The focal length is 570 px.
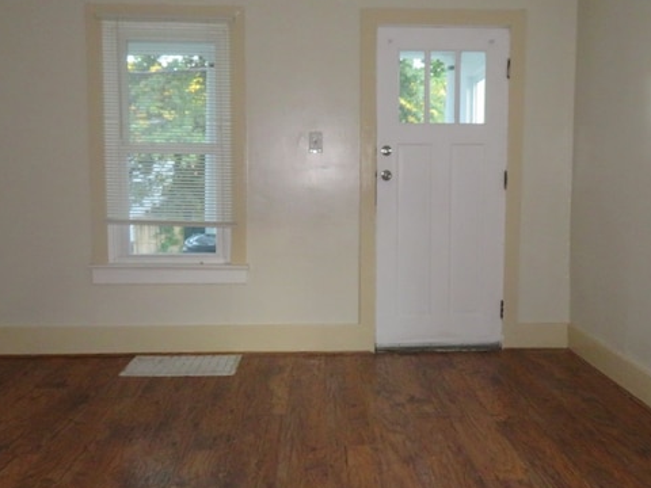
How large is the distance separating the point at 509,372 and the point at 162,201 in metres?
2.28

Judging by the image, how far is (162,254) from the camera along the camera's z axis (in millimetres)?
3664

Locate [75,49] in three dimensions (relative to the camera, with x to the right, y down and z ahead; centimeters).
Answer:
(-148, -115, 345)

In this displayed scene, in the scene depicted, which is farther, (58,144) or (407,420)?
(58,144)

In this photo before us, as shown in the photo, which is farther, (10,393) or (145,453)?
(10,393)

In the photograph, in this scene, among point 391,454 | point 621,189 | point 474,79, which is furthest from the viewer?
point 474,79

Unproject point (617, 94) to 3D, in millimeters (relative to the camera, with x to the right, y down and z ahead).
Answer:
(1557, -798, 2957)

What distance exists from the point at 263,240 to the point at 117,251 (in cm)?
92

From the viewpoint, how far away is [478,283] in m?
3.61

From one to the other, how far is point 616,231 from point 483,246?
82 cm

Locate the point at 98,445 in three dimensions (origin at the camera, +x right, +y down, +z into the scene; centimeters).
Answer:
(-93, 83, 245)

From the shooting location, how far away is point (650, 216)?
265 cm

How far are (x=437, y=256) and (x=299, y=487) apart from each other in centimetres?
185

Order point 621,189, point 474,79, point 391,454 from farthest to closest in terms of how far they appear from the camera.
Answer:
point 474,79
point 621,189
point 391,454

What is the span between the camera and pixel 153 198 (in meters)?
3.55

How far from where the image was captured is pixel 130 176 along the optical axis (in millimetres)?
3552

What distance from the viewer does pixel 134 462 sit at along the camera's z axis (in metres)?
2.31

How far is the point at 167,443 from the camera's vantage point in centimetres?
246

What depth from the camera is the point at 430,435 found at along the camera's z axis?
2484 millimetres

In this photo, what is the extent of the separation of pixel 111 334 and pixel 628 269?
9.76 ft

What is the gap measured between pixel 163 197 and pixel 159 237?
27 cm

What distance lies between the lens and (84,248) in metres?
3.56

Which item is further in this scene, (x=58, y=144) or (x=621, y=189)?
(x=58, y=144)
